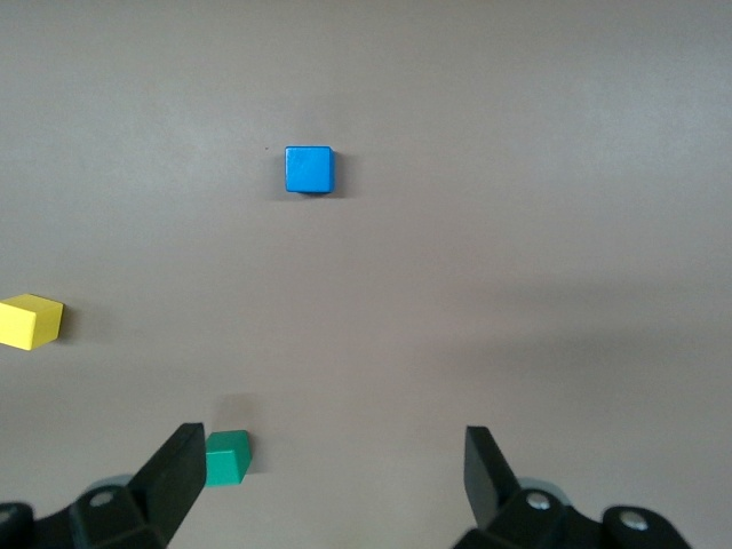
Query: Can you estimate how wide the blue block at (310, 170) actually is?
Result: 0.055 m
Query: How much distance lies between the yellow block at (29, 320) and the blue block at (310, 170), point to point?
Result: 0.379 m
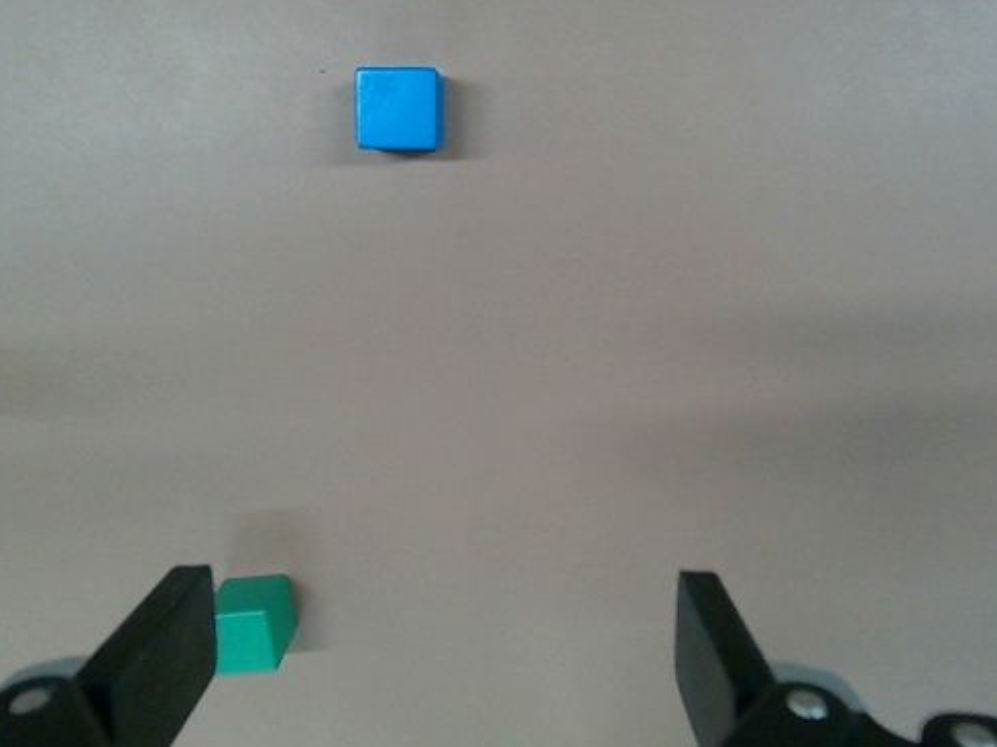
Query: Can you estimate how wide the blue cube at (397, 108) actually is?
Result: 0.054 m
Query: How much distance lies between the green cube at (253, 623) and the blue cube at (397, 108), point to point?
Result: 0.366 m
